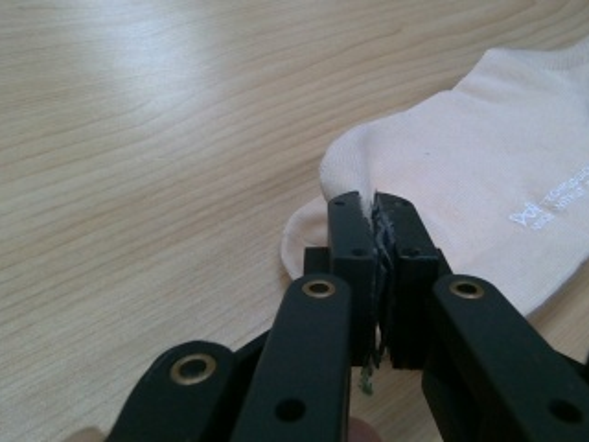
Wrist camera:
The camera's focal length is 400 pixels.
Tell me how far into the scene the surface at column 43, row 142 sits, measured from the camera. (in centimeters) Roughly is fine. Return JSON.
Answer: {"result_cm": 17}
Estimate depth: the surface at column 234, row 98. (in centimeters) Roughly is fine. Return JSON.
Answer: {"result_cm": 19}
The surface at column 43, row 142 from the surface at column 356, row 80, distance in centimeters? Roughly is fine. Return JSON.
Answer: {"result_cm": 15}
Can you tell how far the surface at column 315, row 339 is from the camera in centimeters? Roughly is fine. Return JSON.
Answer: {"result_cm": 6}
